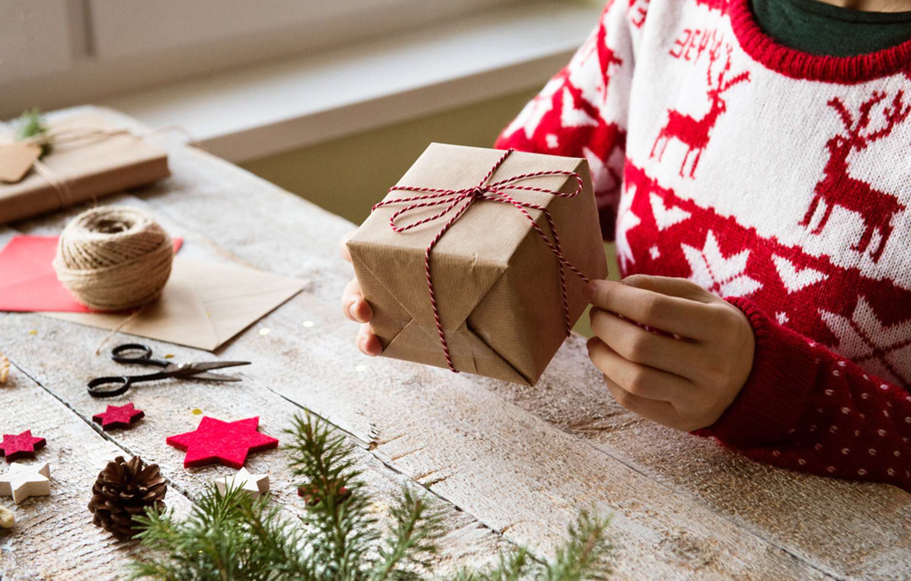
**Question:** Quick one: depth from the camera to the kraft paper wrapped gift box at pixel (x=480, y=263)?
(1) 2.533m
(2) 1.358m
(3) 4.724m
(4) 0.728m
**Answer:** (4) 0.728m

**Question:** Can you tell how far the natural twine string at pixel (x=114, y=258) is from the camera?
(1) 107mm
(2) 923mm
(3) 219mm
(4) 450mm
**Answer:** (2) 923mm

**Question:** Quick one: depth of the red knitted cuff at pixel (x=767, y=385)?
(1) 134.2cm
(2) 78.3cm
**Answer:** (2) 78.3cm

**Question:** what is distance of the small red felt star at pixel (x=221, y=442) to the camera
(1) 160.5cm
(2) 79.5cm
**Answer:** (2) 79.5cm

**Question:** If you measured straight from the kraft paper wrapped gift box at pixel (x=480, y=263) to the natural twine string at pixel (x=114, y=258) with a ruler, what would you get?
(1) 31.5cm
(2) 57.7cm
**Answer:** (1) 31.5cm

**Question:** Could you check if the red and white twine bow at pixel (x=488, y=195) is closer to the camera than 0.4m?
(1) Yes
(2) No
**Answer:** (2) No

